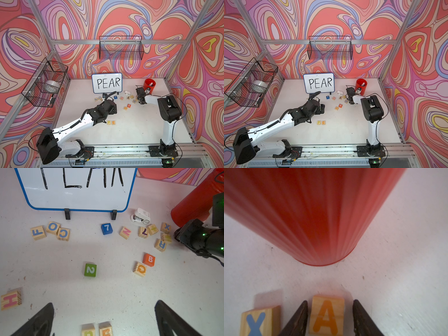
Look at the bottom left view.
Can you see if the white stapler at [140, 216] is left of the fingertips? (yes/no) no
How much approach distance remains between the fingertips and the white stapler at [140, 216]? 283 millimetres
